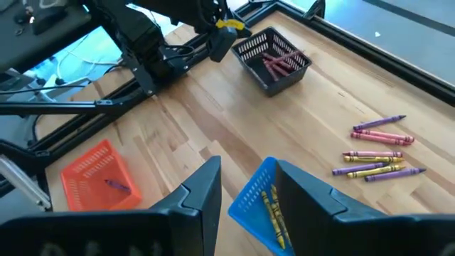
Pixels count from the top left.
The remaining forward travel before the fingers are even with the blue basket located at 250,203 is 22.1 cm.
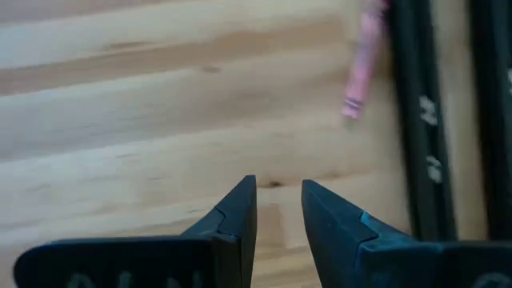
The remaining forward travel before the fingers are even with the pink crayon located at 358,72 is 8.5 cm.
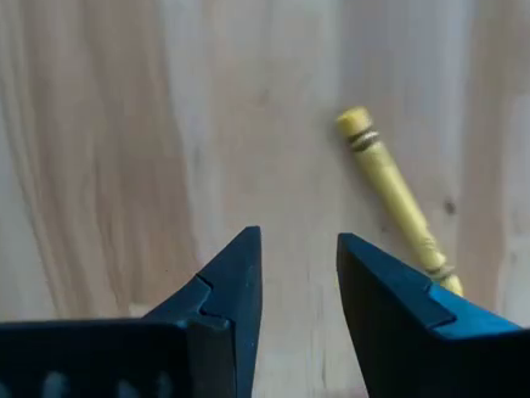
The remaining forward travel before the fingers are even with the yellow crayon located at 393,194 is 3.8 cm.
